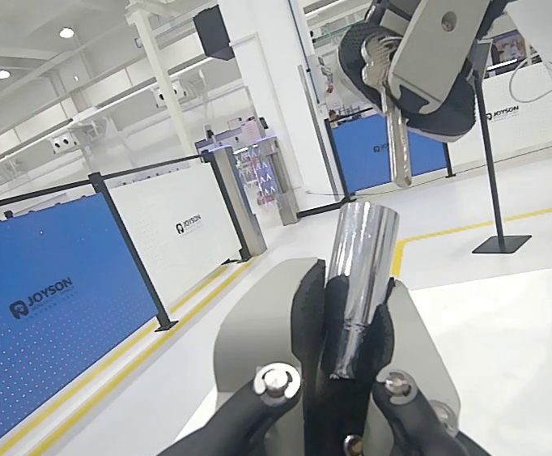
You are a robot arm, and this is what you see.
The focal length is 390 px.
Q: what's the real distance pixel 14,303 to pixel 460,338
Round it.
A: Just about 2.3 m.
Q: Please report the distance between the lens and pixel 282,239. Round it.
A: Maybe 4.7 m.
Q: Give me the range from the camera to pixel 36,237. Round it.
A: 2.3 m.
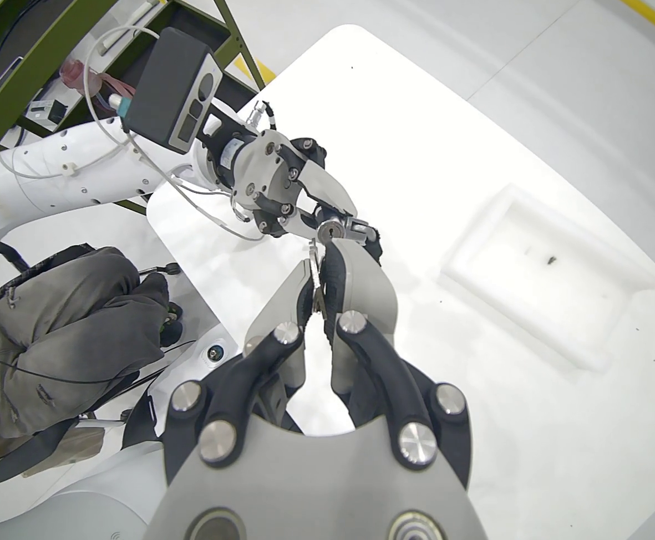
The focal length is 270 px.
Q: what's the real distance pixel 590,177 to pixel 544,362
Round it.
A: Just about 1.0 m.
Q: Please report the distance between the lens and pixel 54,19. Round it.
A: Maybe 0.5 m.
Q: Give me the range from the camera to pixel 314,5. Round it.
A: 1.2 m.
